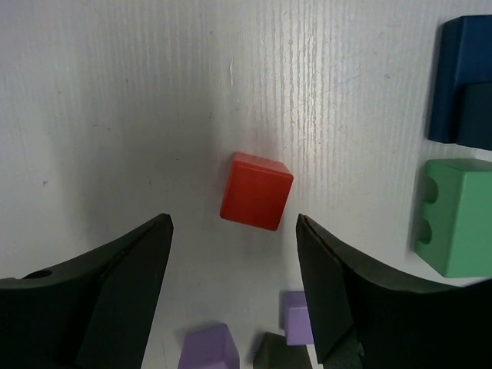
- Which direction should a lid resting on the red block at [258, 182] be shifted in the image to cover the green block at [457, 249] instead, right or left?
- Right.
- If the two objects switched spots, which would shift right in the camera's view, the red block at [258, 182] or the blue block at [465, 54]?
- The red block.
